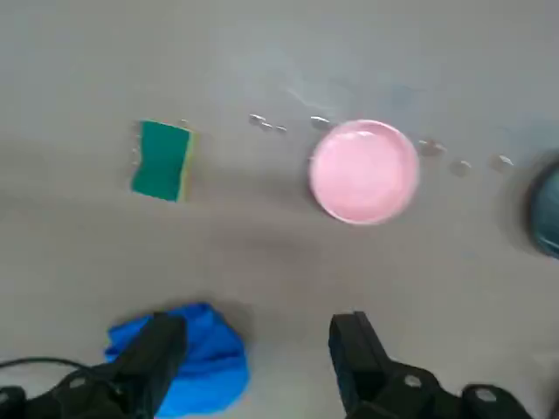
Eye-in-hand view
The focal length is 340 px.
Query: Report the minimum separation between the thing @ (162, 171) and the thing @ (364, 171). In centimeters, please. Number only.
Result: 16.4
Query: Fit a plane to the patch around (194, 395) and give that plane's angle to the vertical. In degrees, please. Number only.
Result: 82
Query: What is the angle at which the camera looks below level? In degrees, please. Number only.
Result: 76
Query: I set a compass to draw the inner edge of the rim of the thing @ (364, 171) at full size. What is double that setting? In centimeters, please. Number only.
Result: 12.9
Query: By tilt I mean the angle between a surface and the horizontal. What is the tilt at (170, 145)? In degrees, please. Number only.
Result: 1
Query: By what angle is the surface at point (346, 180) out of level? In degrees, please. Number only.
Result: 7
